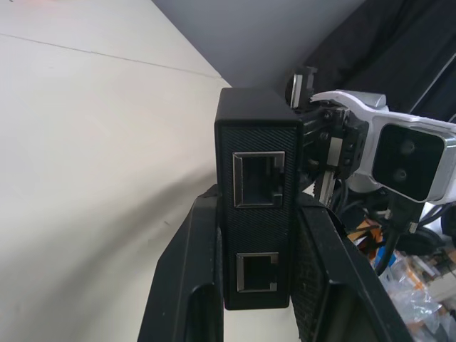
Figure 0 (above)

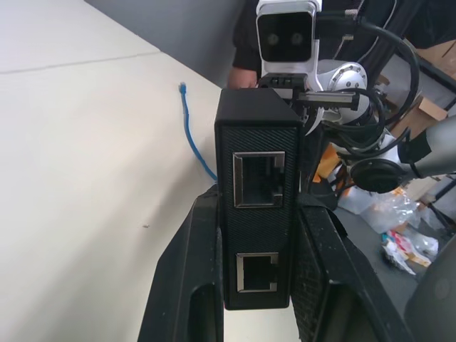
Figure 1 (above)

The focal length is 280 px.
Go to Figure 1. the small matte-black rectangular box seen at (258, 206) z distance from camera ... 7 cm.
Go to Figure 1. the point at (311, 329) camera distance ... 7 cm.
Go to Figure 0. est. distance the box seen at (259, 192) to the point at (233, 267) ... 2 cm.
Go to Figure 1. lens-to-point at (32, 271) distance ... 17 cm.
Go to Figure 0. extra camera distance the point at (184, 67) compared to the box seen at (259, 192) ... 45 cm.
